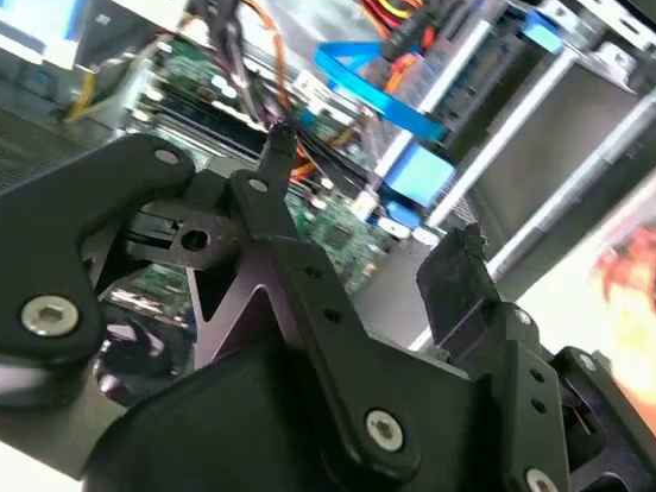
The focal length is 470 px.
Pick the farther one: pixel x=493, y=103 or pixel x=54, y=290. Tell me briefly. Of pixel x=493, y=103 and pixel x=54, y=290, the more distant from the viewpoint is pixel x=493, y=103.
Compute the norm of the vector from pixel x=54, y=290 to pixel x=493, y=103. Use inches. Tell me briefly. The straight-line distance between pixel x=54, y=290 and pixel x=493, y=103 is 8.2 inches.
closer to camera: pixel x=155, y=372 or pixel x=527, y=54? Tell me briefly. Between pixel x=155, y=372 and pixel x=527, y=54, the one closer to the camera is pixel x=527, y=54.
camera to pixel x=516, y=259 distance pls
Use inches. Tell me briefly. From the viewpoint of this photo, pixel x=516, y=259 is 9.8 inches away.
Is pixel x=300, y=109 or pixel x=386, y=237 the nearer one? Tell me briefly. Between pixel x=300, y=109 and pixel x=386, y=237, the one more in the foreground is pixel x=300, y=109.
